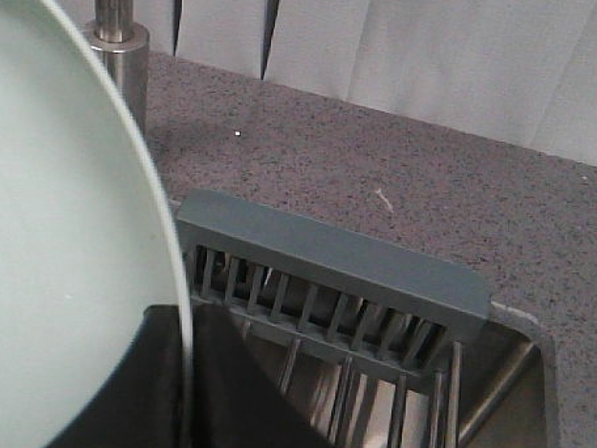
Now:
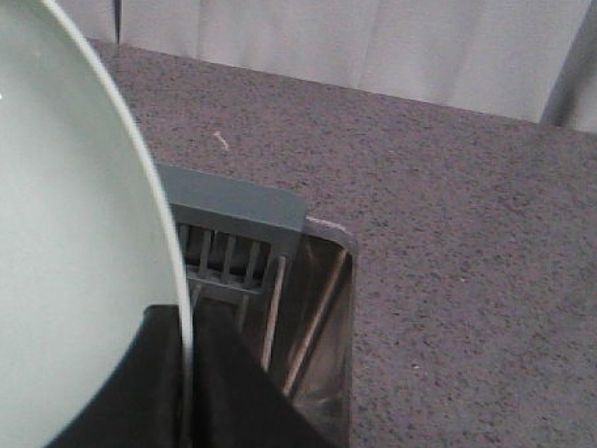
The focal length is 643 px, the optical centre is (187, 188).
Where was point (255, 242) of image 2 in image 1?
[427, 323]
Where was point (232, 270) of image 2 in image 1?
[390, 346]
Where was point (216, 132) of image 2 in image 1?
[377, 190]
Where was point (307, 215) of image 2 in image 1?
[491, 299]
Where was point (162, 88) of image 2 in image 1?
[313, 134]
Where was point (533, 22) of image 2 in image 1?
out of view
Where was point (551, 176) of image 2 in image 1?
out of view
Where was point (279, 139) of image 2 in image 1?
[448, 203]
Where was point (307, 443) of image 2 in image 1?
on the gripper
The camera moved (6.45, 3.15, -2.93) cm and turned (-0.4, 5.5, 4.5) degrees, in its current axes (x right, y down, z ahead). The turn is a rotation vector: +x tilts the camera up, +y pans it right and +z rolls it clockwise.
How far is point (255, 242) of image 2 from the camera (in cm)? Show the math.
In image 1: (427, 323)
Lens distortion: small
With the camera's turn undone = (427, 323) rotated by (0.4, -5.5, -4.5) degrees = (368, 298)
Disparity in x = 368 - 255 = 113 px
Pixels from centre = 368 - 187 = 181 px
Depth = (focal length * move right - pixels from centre * move ahead) / disparity = (643 * 6.45 - 181 * (-2.93)) / 113 = (4147.35 - (-530.33)) / 113 = 4677.68 / 113 = 41.4 cm
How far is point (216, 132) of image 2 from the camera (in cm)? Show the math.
In image 1: (377, 190)
Lens distortion: small
With the camera's turn undone = (377, 190) rotated by (0.4, -5.5, -4.5) degrees = (311, 173)
Disparity in x = 311 - 216 = 95 px
Pixels from centre = 311 - 187 = 124 px
Depth = (focal length * move right - pixels from centre * move ahead) / disparity = (643 * 6.45 - 124 * (-2.93)) / 95 = (4147.35 - (-363.32)) / 95 = 4510.67 / 95 = 47.5 cm
